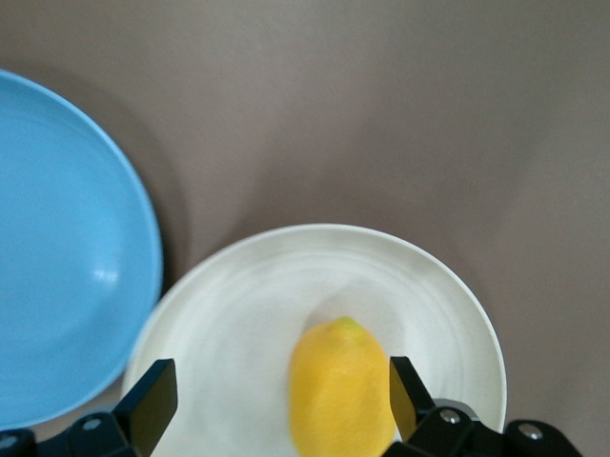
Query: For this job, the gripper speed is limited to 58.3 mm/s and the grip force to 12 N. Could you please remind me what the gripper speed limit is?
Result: 58.3 mm/s
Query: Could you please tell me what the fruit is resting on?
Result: A white plate
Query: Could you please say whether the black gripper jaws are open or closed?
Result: The gripper jaws are open.
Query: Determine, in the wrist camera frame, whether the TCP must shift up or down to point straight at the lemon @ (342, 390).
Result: Down.
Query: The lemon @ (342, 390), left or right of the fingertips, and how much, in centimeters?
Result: Right 2.9cm.
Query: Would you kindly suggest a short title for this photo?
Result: Lemon Within Reach
